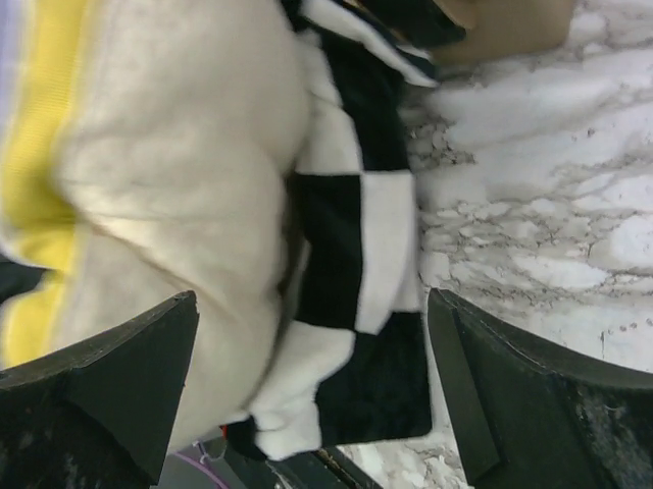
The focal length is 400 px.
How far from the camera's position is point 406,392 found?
388 millimetres

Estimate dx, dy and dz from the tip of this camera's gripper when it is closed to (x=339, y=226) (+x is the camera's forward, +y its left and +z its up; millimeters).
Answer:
(179, -14, 37)

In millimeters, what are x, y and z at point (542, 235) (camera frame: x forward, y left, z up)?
(368, -197, 11)

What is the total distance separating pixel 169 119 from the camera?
0.220 meters

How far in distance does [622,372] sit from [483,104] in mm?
407

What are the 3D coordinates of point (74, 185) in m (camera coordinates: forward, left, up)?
(0.196, 0.126, 0.030)

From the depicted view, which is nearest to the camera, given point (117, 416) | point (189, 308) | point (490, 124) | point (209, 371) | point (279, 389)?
point (117, 416)

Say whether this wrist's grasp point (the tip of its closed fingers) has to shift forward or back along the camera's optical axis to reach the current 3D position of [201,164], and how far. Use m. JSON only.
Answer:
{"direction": "forward", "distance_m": 0.087}

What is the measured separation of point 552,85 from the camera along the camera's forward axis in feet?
1.235

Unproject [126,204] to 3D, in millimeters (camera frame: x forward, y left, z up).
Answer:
(211, 108, 23)

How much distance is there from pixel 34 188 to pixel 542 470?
0.231m

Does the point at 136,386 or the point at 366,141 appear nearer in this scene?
the point at 136,386

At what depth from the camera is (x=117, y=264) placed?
21.1 cm

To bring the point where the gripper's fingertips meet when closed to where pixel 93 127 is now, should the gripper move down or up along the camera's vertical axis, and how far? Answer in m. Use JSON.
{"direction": "up", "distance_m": 0.079}

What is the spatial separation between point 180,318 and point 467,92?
1.357 feet

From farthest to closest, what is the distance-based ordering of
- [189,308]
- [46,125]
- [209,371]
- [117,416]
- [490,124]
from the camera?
[490,124] → [209,371] → [46,125] → [189,308] → [117,416]

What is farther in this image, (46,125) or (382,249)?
(382,249)

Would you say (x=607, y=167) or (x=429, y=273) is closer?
(x=607, y=167)

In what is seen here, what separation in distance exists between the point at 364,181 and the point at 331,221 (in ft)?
0.143

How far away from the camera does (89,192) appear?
0.199m

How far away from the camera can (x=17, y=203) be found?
195 mm

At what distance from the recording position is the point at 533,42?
369 millimetres

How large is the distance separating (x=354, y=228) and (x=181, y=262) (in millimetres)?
148

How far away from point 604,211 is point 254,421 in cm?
34.1

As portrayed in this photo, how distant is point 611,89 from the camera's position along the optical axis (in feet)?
1.127

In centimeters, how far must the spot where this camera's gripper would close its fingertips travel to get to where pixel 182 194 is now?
12.2

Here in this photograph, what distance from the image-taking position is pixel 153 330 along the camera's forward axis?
0.364ft
